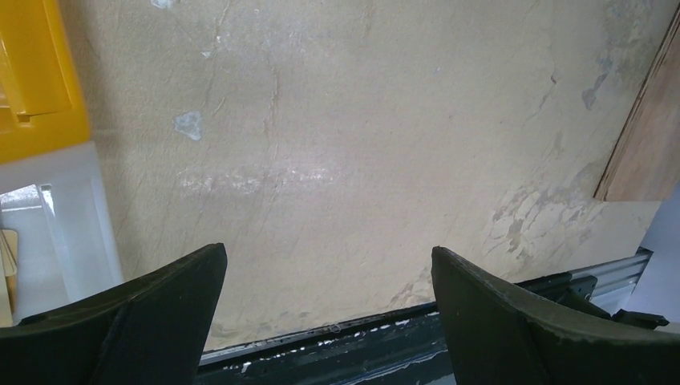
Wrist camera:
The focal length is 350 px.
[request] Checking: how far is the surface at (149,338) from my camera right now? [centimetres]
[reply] Somewhere near 9.0 cm.
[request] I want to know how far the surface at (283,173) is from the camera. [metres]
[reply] Maybe 0.246 m.
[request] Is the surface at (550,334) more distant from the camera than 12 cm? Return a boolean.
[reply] False
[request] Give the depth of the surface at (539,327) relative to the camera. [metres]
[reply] Looks like 0.068 m.
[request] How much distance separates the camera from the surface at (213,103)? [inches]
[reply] Roughly 8.2 in from the viewpoint.
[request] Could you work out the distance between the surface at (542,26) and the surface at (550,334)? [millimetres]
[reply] My estimate is 337 mm.
